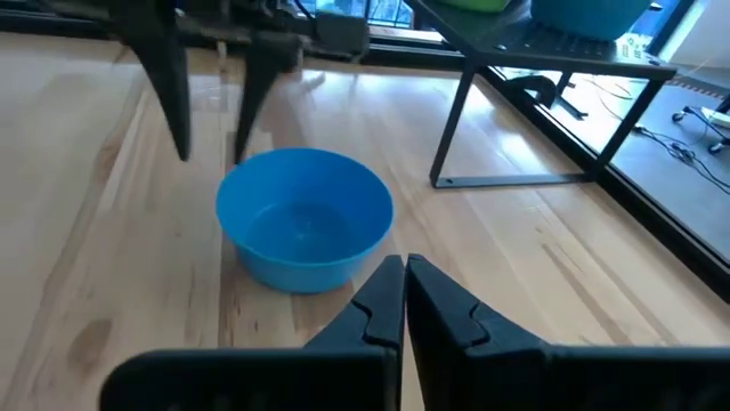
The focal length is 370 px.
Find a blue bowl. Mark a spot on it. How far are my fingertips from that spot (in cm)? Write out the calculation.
Where the fingertips would meet: pixel (407, 270), depth ≈ 10.9 cm
Blue bowl: pixel (305, 210), depth ≈ 30.1 cm
Ahead = object depth − fingertip depth = 30.1 − 10.9 = 19.2 cm
Right of the fingertips ≈ -6.4 cm
Down from the fingertips ≈ -1.6 cm
Straight-line distance = √(ahead² + right² + down²) = √(19.2² + (-6.4)² + (-1.6)²) = 20.3 cm
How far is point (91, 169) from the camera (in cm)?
30.7
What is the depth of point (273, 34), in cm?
22.1
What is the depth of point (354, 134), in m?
0.422
